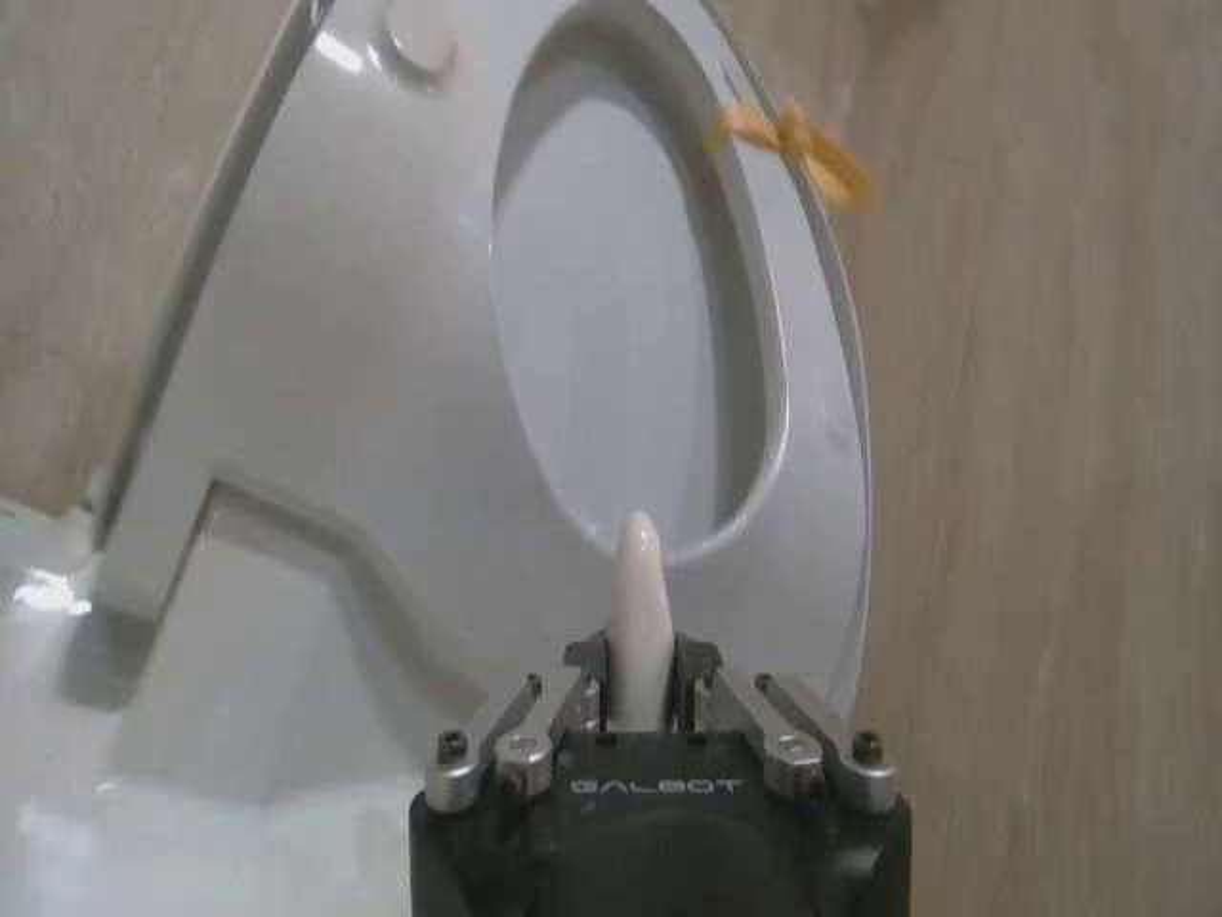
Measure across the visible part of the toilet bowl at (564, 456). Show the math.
True size ≈ 39.9 cm
Opposite edges: (121, 456), (867, 456)
Size in the image = 867 − 121 = 746 px
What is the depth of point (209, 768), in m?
0.23
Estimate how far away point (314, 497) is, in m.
0.24
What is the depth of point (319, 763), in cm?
25.4
